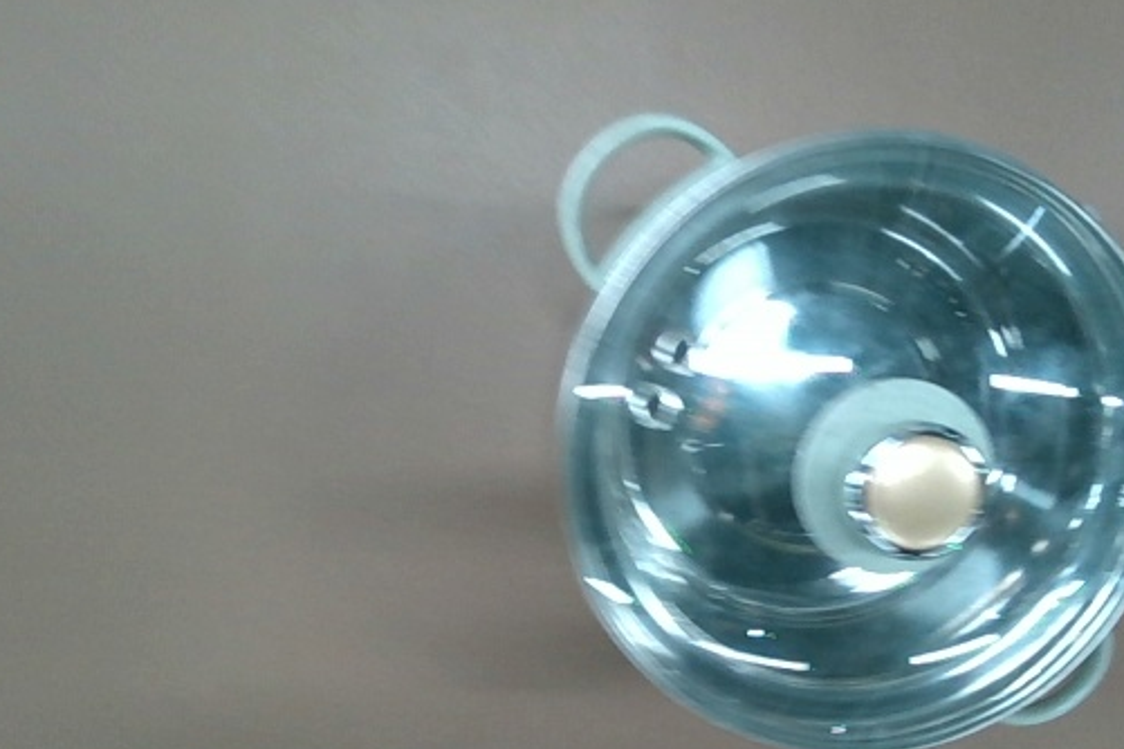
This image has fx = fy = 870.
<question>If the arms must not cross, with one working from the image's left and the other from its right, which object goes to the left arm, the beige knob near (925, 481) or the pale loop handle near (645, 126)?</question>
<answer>The pale loop handle</answer>
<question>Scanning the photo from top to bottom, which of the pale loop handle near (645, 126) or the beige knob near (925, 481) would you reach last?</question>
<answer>The beige knob</answer>
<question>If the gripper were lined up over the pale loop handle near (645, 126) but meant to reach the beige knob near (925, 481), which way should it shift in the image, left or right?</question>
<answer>Right</answer>
